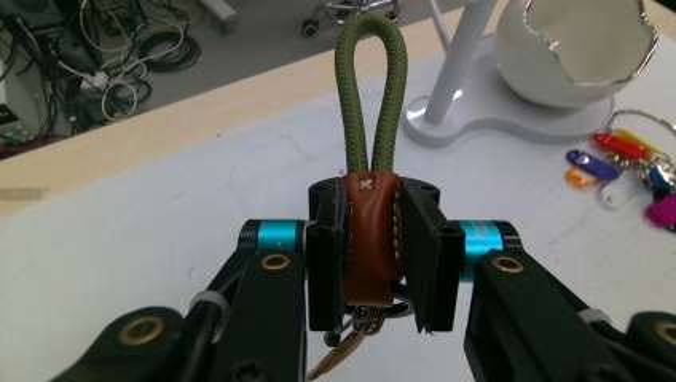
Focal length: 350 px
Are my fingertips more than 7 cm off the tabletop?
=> Yep
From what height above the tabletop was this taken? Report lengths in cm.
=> 26.4 cm
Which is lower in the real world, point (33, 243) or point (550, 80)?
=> Point (33, 243)
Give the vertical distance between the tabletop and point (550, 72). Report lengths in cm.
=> 6.9 cm
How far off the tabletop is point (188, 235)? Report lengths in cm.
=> 0.0 cm
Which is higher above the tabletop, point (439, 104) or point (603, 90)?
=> Point (603, 90)
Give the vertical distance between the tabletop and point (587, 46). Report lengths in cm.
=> 5.2 cm
